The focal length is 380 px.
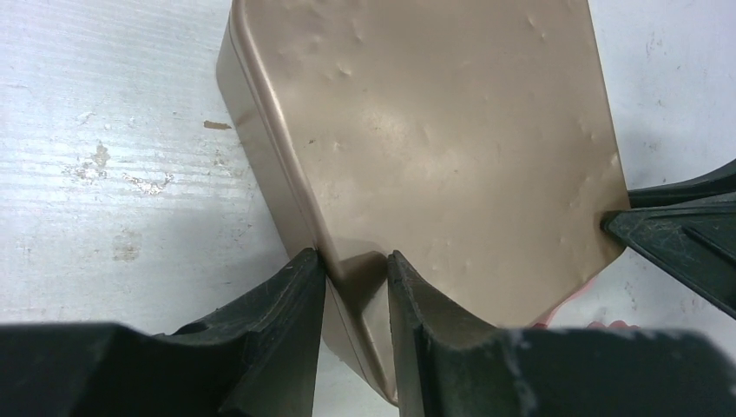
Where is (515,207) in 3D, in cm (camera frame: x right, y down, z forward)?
(7.1, -0.3, 17.9)

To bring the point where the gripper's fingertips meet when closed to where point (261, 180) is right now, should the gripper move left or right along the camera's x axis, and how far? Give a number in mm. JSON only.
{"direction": "left", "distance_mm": 44}

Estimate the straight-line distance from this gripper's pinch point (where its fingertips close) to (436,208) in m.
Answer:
0.041

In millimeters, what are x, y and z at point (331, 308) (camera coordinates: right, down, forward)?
(-14, 40, 157)

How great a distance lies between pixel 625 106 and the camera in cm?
32.7

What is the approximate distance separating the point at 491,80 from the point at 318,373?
175 mm

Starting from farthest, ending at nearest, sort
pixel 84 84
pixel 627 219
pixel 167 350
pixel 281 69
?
pixel 627 219 → pixel 84 84 → pixel 281 69 → pixel 167 350

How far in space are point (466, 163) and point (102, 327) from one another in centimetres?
15.3

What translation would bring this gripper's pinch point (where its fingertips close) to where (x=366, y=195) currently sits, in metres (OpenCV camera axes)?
(0.005, -0.024, -0.004)

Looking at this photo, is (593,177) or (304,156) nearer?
(304,156)

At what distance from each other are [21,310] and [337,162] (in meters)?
0.142

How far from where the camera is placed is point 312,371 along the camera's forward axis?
12.3 centimetres

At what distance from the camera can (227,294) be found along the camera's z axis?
0.185m

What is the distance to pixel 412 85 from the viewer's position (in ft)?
0.509

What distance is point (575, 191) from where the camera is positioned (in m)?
0.199

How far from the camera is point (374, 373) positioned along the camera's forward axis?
15.0 centimetres

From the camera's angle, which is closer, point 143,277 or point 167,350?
point 167,350

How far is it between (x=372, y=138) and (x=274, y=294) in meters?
0.076

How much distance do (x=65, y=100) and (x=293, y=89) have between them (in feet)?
0.341

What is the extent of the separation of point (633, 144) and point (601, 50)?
0.088 m

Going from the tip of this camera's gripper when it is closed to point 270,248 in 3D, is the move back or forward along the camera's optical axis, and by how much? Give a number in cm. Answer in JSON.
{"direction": "forward", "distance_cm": 4.4}

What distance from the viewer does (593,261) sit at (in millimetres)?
205

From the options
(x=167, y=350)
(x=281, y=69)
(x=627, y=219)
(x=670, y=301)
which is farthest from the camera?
(x=670, y=301)

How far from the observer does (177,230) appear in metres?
0.175

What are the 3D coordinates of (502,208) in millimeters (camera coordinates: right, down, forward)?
(64, -2, 176)

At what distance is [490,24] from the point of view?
0.173 m

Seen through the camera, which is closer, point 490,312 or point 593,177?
point 490,312
